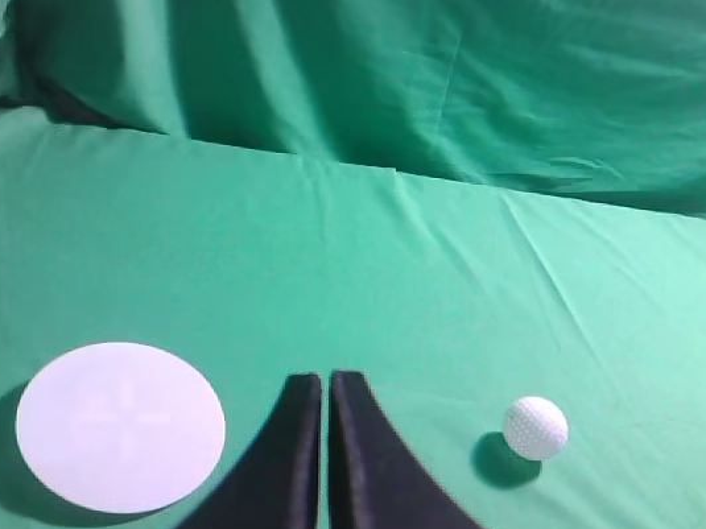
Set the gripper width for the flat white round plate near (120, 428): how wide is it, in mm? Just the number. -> 116
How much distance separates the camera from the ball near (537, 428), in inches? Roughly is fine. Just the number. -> 16
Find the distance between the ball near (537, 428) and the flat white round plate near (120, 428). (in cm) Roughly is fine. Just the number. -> 25
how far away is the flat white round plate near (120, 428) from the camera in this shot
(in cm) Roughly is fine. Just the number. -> 38
